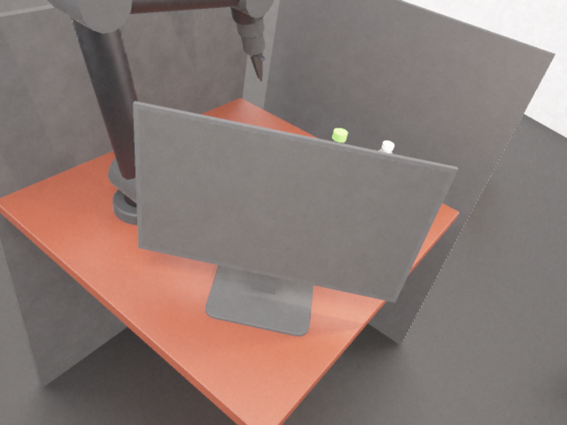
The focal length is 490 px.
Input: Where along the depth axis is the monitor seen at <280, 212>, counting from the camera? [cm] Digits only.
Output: 90.5
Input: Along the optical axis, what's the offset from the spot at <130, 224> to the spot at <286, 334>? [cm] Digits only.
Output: -17.3
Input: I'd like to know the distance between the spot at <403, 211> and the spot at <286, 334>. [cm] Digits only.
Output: 34.7
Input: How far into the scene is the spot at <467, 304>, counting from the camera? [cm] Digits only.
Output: 231.7
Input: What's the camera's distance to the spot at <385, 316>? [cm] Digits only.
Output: 204.6
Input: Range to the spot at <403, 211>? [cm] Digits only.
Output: 86.7
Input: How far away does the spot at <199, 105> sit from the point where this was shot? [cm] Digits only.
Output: 159.6
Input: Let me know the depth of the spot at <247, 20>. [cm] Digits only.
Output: 113.3
